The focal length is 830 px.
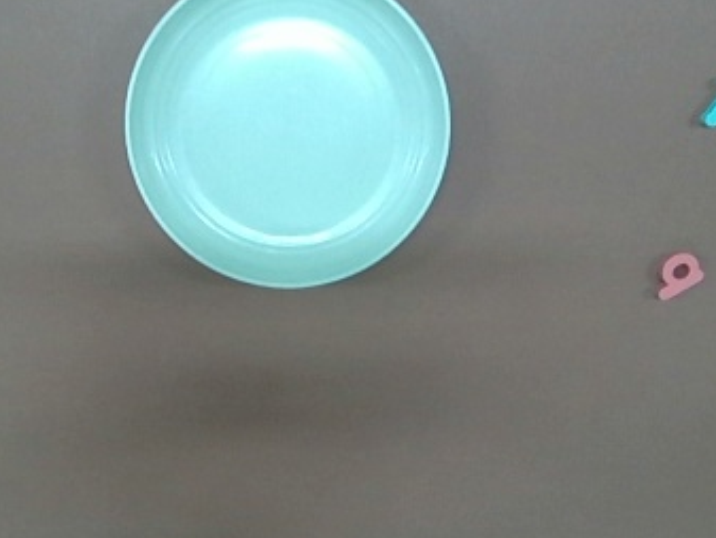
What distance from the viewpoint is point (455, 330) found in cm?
56.3

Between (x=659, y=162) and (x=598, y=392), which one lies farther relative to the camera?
(x=598, y=392)

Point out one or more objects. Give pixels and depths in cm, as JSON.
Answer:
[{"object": "green plate", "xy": [292, 126], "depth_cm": 51.8}]

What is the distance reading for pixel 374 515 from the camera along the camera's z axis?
1.942 feet

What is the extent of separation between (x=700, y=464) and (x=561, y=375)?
0.409 ft

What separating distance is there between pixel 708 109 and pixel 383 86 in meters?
0.210

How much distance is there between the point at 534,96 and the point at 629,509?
30.4cm

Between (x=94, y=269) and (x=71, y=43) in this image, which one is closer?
(x=71, y=43)

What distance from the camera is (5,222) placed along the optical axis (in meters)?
0.524

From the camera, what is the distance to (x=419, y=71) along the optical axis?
50.4 cm

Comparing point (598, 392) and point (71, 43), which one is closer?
point (71, 43)

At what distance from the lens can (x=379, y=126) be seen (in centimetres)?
52.0

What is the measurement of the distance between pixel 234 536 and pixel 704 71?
17.57 inches

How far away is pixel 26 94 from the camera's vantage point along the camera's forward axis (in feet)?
1.660

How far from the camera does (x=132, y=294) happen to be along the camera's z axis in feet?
1.776

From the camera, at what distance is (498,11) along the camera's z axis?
0.516m

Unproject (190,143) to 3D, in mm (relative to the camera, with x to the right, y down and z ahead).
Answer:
(-106, -79, 513)

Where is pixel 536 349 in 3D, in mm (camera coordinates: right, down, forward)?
(121, 55, 571)
